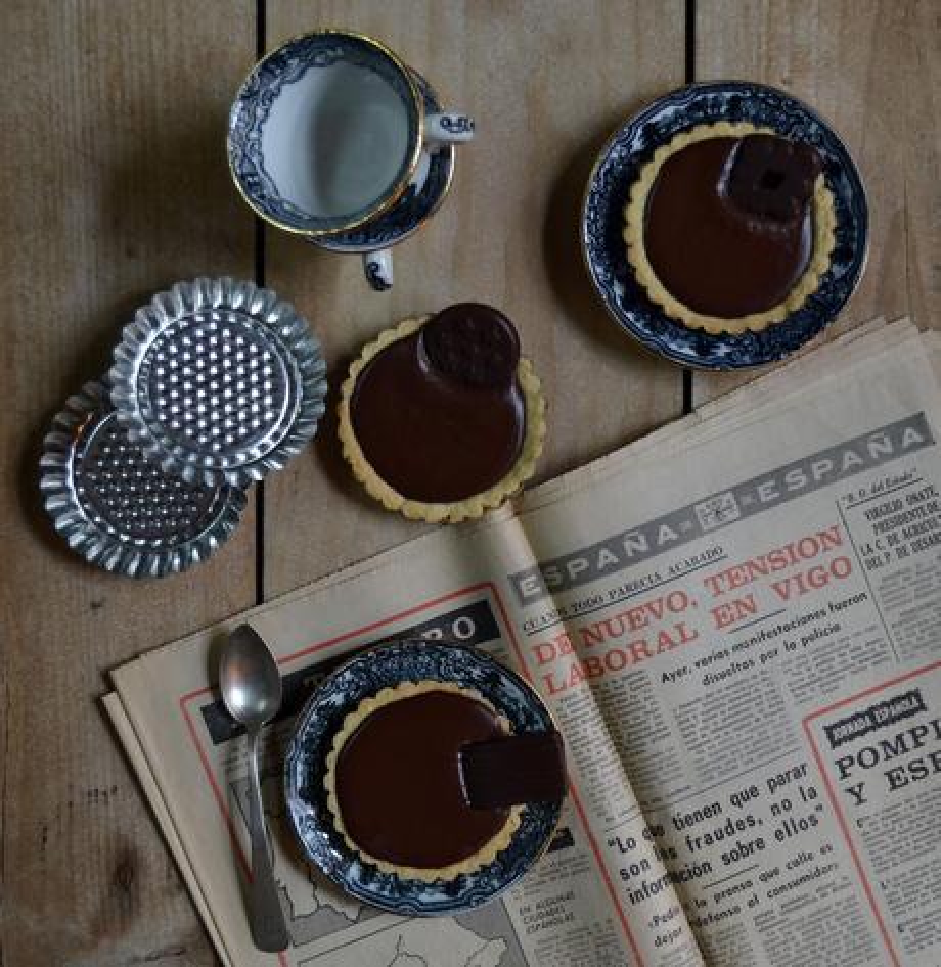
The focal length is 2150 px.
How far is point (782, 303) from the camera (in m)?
0.887
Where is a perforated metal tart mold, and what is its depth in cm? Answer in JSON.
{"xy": [219, 381], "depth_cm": 86.5}
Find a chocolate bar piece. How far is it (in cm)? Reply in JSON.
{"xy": [514, 769], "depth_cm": 87.4}
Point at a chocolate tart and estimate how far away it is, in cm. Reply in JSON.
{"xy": [442, 416], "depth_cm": 88.4}
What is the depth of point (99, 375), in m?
0.889
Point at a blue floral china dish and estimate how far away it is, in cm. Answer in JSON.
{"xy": [616, 199], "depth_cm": 88.9}
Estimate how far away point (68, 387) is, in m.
0.888
